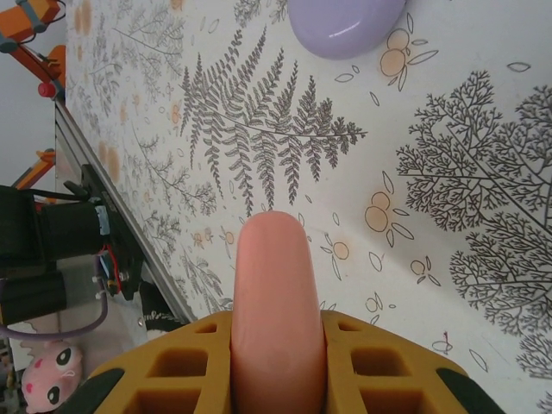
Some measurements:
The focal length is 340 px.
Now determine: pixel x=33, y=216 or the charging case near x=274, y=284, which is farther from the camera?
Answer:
pixel x=33, y=216
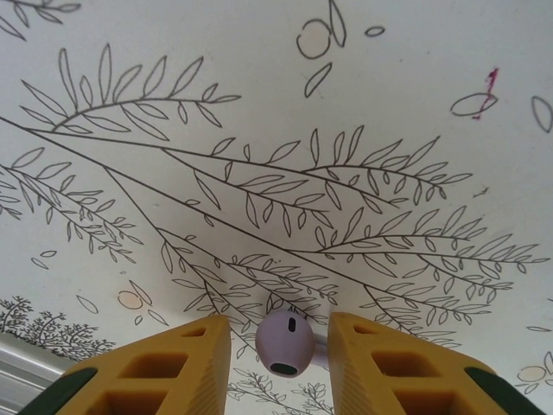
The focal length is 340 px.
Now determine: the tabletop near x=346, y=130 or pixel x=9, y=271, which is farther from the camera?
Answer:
pixel x=9, y=271
